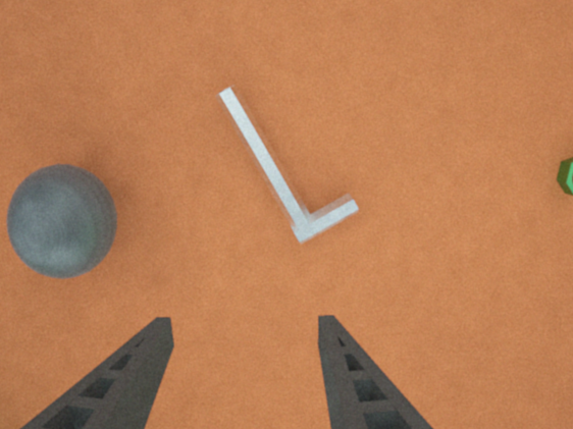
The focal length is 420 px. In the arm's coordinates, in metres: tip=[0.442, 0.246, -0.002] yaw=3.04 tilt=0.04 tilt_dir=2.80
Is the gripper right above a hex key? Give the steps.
Hex key: at (278, 174)
Where the gripper would land: (248, 265)
Gap right in the picture ≈ 0.013 m
Gap up in the picture ≈ 0.039 m
Picture right, in the arm's axes = (cos(yaw), sin(yaw)) = (cos(3.04), sin(3.04)) = (-0.995, 0.101)
Picture up, in the arm's axes = (-sin(yaw), cos(yaw)) = (-0.101, -0.995)
Move = gap right * picture right + gap up * picture up = 0.013 * (-0.995, 0.101) + 0.039 * (-0.101, -0.995) = (-0.017, -0.037) m
Goal = tip + move = (0.442, 0.246) + (-0.017, -0.037) = (0.425, 0.209) m
Length of the move = sqrt((-0.017)^2 + (-0.037)^2) = 0.041 m
Lined up (within 0.02 m)? 0.041 >= 0.02, so no
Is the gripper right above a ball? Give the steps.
Ball: at (61, 221)
Where the gripper would land: (248, 265)
Gap right in the picture ≈ -0.058 m
Gap up in the picture ≈ 0.031 m
Picture right, in the arm's axes = (cos(yaw), sin(yaw)) = (cos(3.04), sin(3.04)) = (-0.995, 0.101)
Picture up, in the arm's axes = (-sin(yaw), cos(yaw)) = (-0.101, -0.995)
Move = gap right * picture right + gap up * picture up = -0.058 * (-0.995, 0.101) + 0.031 * (-0.101, -0.995) = (0.055, -0.037) m
Goal = tip + move = (0.442, 0.246) + (0.055, -0.037) = (0.497, 0.209) m
Length of the move = sqrt(0.055^2 + (-0.037)^2) = 0.066 m
Lined up (within 0.02 m)? 0.066 >= 0.02, so no
